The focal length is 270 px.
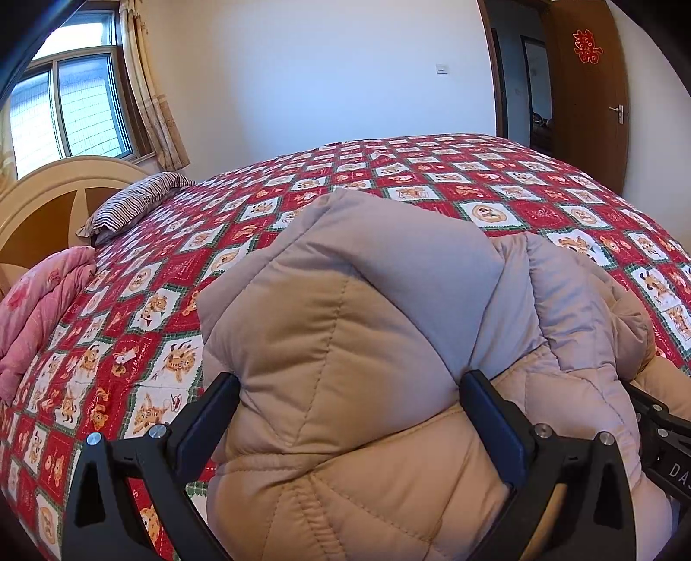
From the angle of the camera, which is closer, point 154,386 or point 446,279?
point 446,279

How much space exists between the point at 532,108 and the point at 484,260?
14.823ft

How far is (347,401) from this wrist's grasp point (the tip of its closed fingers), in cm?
4.6

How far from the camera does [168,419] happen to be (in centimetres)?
17.1

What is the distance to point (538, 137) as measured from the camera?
2.664m

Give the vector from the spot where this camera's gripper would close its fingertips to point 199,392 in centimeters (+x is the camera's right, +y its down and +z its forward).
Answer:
(-12.5, 4.6, 6.0)

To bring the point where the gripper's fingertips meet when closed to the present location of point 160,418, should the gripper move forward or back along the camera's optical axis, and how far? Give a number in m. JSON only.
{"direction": "forward", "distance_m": 0.041}

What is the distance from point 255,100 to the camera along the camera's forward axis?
1.477m

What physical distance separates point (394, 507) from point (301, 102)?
6.919 feet

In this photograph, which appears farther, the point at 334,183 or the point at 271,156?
the point at 271,156

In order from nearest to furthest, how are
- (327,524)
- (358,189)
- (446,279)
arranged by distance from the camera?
1. (327,524)
2. (446,279)
3. (358,189)

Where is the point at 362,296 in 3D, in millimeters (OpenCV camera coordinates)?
(5, 0, 93)

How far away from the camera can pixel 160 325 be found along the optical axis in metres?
0.268

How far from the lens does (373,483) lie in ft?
0.226

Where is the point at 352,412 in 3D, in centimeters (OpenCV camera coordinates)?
(0.2, 3.9, 8.4)

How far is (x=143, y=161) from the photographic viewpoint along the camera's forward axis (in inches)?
45.48

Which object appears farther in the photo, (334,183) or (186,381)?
(334,183)

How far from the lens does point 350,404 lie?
0.085 meters

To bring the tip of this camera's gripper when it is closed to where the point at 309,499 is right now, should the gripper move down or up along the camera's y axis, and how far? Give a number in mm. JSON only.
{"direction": "down", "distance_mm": 31}

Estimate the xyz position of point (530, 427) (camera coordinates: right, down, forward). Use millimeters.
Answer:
(56, 40, 60)

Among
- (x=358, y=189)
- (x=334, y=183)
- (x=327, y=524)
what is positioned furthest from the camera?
(x=334, y=183)

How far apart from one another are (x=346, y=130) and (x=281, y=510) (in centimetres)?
207.5

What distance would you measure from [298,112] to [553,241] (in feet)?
6.372

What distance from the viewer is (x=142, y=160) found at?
1.149 metres

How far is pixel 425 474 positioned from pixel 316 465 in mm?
37

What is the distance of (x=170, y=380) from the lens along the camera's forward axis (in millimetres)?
204

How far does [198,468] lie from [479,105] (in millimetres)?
2369
